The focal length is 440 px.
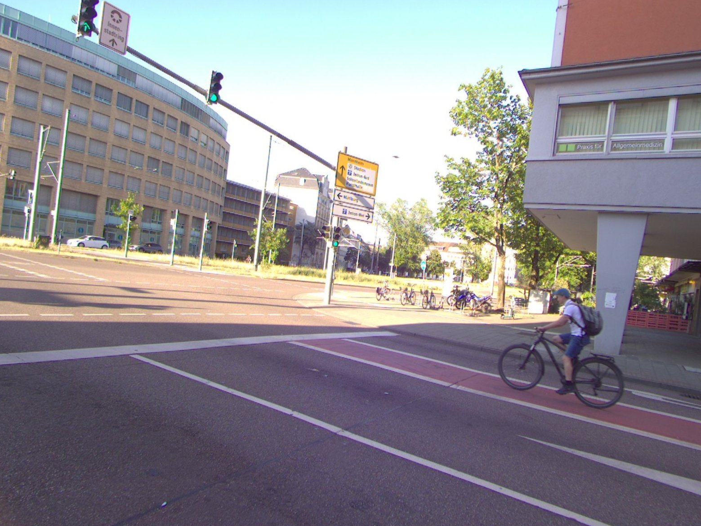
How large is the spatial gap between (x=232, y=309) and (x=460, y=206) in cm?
2058

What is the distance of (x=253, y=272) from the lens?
33863 millimetres

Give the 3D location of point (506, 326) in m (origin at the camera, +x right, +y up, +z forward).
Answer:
(6.81, -2.65, 18.93)

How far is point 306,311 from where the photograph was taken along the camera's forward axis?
15.5 m

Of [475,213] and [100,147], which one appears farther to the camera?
[100,147]

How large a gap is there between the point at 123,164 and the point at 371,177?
57.6m

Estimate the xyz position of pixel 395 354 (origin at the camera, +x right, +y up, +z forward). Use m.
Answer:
(0.93, -1.81, 8.99)

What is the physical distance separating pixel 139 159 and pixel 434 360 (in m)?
68.4

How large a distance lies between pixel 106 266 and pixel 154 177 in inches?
2051

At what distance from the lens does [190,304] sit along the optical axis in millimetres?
12479

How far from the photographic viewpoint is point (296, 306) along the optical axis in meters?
16.7

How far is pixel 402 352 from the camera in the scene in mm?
9508

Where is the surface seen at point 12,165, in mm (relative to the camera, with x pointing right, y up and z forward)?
(-40069, 11053, 55158)

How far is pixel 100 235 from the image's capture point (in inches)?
2475

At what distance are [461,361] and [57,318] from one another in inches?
304

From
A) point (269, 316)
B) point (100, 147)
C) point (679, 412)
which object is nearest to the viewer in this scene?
point (679, 412)

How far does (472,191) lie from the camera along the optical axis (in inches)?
1023

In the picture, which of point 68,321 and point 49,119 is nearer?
point 68,321

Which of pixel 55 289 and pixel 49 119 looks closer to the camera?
pixel 55 289

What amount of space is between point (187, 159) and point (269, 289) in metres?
60.9

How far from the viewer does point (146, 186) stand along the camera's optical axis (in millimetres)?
68442

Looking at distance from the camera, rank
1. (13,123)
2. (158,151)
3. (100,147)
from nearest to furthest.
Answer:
(13,123)
(100,147)
(158,151)

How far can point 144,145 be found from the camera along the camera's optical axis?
221 ft
